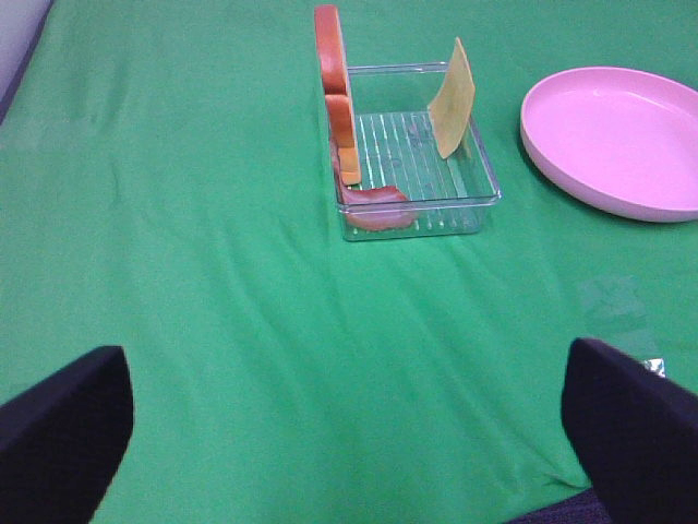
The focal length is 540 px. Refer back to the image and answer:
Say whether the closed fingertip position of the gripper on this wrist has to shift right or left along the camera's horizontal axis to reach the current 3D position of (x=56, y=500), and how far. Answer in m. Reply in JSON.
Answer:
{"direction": "left", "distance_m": 0.049}

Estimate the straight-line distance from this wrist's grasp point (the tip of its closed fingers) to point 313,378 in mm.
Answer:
269

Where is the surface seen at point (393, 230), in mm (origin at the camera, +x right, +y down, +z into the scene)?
(39, -6, 457)

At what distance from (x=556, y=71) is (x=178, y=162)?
0.435 metres

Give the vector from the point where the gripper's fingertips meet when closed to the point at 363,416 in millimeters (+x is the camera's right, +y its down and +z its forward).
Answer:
(11, 88, 243)

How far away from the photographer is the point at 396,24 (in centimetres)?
68.7

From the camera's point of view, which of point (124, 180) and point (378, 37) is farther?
point (378, 37)

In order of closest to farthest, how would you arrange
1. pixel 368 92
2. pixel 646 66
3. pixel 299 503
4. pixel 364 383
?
pixel 299 503, pixel 364 383, pixel 368 92, pixel 646 66

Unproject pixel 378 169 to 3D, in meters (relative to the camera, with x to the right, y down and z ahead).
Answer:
(0.031, -0.066, 0.516)

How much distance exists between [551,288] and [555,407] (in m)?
0.100

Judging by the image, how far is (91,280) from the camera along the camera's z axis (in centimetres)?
43.1

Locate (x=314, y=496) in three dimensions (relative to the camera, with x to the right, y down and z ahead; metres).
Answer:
(-0.020, 0.158, 0.332)

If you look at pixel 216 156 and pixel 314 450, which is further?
pixel 216 156

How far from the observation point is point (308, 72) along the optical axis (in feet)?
2.031

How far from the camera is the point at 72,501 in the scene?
97 millimetres

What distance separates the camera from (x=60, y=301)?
417 millimetres

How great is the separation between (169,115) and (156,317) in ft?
0.809

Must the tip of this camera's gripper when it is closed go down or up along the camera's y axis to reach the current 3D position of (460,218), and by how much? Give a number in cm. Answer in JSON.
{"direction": "up", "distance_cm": 4.8}

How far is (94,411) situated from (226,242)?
0.359 meters

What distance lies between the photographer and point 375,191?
46.1cm

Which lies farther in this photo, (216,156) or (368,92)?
(368,92)

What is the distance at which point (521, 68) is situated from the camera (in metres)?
0.630

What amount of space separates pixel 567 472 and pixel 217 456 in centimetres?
22.2

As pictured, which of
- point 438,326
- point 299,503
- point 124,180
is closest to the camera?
point 299,503

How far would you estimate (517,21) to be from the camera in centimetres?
69.5

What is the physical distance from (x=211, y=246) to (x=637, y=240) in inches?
14.32

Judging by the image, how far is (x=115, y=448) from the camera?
112mm
